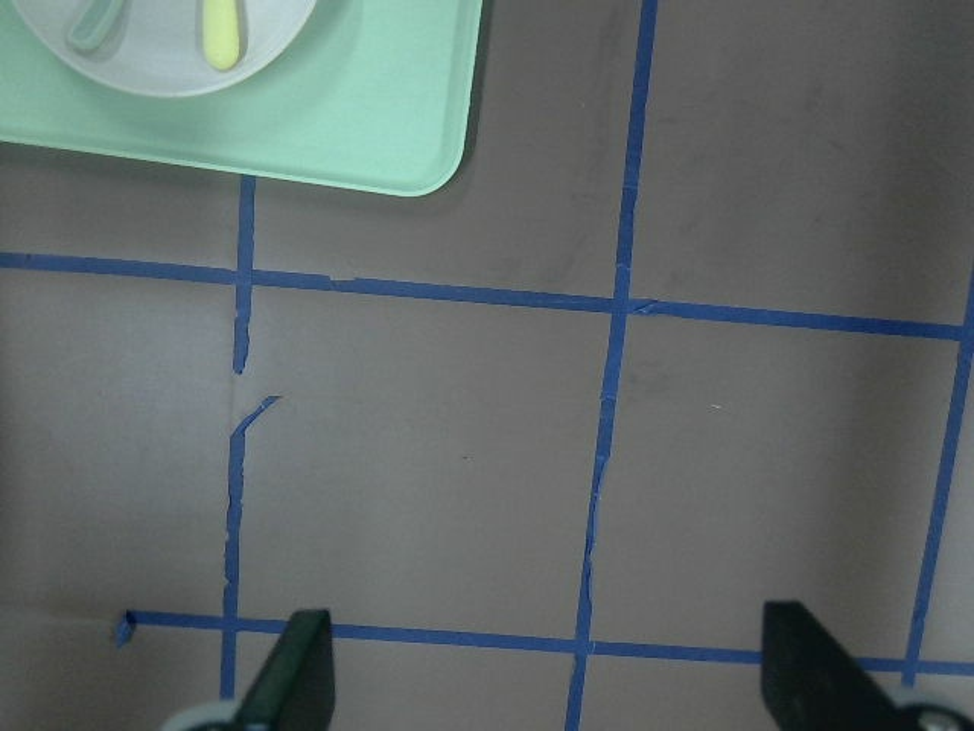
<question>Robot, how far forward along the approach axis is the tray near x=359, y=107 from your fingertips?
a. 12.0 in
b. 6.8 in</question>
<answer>a</answer>
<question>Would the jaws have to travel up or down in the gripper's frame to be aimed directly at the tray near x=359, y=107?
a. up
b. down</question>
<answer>a</answer>
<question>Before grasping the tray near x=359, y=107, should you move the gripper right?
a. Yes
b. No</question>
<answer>b</answer>
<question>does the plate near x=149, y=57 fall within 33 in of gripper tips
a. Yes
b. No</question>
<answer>a</answer>
